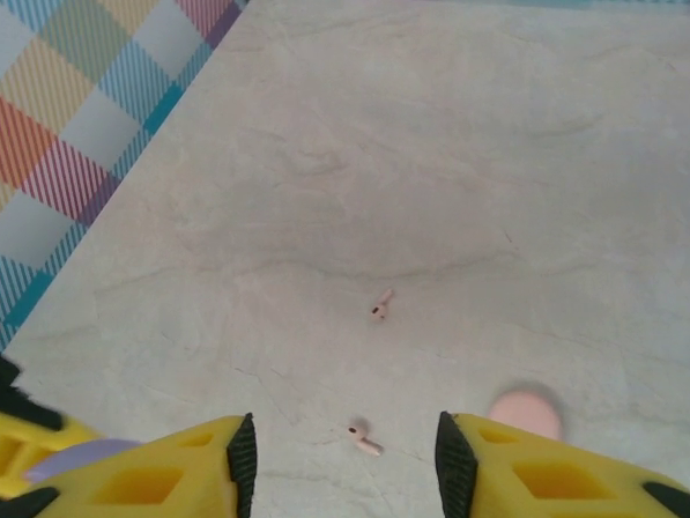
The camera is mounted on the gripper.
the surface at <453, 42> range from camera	50.3 centimetres
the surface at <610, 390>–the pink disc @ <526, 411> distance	5.9 centimetres
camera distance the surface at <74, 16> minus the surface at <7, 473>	44.6 centimetres
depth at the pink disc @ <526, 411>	32.4 centimetres
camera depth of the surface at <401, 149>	47.0 centimetres
